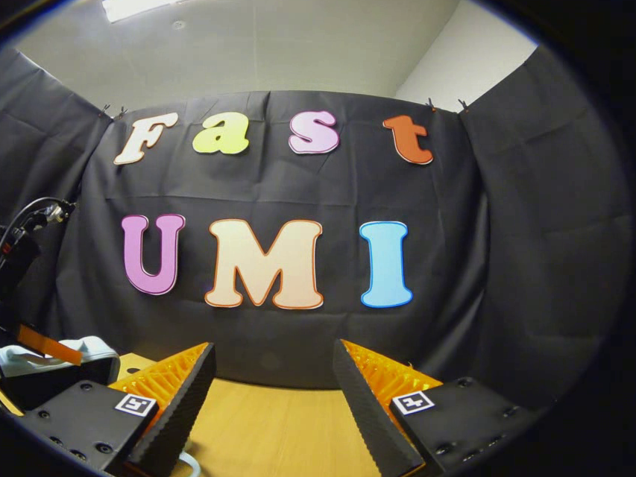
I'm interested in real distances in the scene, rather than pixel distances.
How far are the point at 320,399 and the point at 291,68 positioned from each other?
271.4 cm

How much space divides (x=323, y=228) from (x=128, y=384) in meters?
0.745

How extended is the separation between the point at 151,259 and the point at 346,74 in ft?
7.974

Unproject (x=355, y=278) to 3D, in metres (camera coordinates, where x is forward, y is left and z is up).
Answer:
(0.770, -0.125, -0.147)

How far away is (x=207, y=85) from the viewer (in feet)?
6.013

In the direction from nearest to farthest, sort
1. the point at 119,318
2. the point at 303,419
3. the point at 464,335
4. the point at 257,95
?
the point at 303,419
the point at 119,318
the point at 464,335
the point at 257,95

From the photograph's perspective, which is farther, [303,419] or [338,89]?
[338,89]

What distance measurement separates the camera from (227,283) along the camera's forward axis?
70.7 cm

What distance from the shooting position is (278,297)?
730 mm

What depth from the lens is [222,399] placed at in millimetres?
524

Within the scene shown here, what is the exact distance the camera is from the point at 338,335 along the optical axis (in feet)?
2.370

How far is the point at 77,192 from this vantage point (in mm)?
671

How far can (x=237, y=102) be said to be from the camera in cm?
90.4

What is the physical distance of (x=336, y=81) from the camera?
1.960 m

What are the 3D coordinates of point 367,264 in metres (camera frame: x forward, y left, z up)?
(0.782, -0.168, -0.096)

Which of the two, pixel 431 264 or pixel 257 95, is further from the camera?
pixel 257 95

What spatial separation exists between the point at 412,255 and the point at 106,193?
1265 mm

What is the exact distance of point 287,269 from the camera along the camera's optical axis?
749 millimetres

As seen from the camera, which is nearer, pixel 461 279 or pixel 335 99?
pixel 461 279

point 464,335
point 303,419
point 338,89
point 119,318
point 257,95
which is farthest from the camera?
point 338,89

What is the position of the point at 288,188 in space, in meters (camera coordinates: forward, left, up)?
(0.815, 0.098, 0.200)

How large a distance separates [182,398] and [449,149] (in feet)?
3.889

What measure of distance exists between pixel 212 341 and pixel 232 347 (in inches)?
2.72
